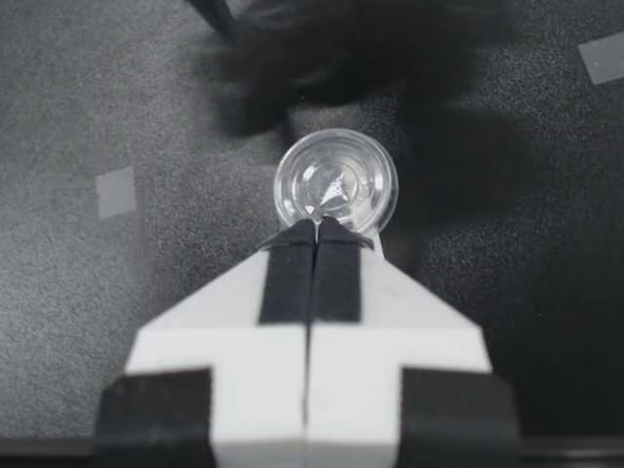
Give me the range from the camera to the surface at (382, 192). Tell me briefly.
Maybe 9.0 inches.
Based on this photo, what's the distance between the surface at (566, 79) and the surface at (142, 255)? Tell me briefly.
Estimated: 7.6 inches.
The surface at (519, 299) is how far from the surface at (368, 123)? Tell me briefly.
About 3.8 inches apart.
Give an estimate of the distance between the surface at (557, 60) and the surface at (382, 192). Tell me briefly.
It comes to 3.8 inches.
